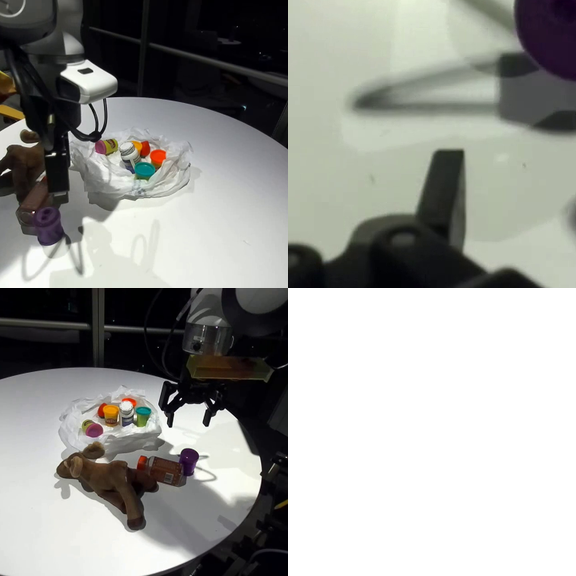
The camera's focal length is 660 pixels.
Operator: Estimate the distance from the camera to the point at 542,194. I need it in cm. Round it.
Robot: 29 centimetres
Operator: How far into the scene is the point at 522,109, counting from the camera in cm? Round it.
Robot: 27 centimetres
Operator: The point at 422,139 — depth in cm? Round it.
Robot: 29 centimetres
Operator: Quick check: how far is the point at 520,248 from the point at 522,109 in cm? Round it.
Robot: 6 centimetres
Operator: How far does the point at 424,54 lie from the point of view of this shot in cm? Round it.
Robot: 27 centimetres
Operator: How far off is the point at 490,133 from the point at 542,194 in cm? Round it.
Robot: 4 centimetres
